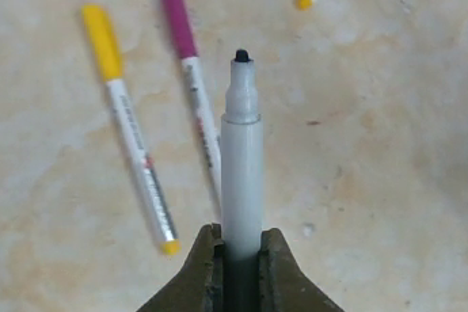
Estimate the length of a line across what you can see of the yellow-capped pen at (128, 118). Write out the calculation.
Real size: about 14.0 cm
Endpoints: (92, 6), (172, 254)
Apparent size = sqrt((172 - 92)^2 + (254 - 6)^2) = 261 px
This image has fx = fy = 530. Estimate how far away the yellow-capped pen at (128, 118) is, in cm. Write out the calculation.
Depth = focal length * real size / apparent size = 530 * 14.0 / 261 = 28.4 cm
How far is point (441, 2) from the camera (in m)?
0.383
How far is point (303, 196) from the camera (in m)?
0.331
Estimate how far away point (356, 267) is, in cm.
34.1
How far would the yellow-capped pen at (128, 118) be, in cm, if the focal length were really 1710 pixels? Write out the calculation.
Depth = focal length * real size / apparent size = 1710 * 14.0 / 261 = 91.7 cm
